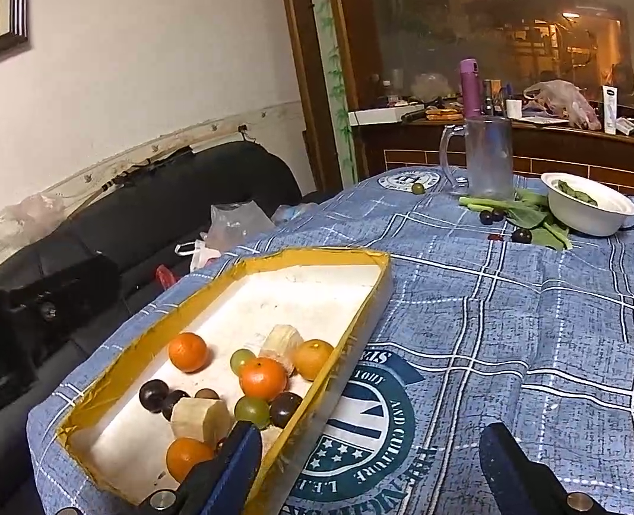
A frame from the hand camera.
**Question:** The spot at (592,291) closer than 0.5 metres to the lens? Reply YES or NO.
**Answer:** YES

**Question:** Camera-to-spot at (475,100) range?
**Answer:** roughly 1.096 metres

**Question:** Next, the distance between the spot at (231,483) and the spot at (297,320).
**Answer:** roughly 0.270 metres

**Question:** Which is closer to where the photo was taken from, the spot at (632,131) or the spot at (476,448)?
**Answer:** the spot at (476,448)

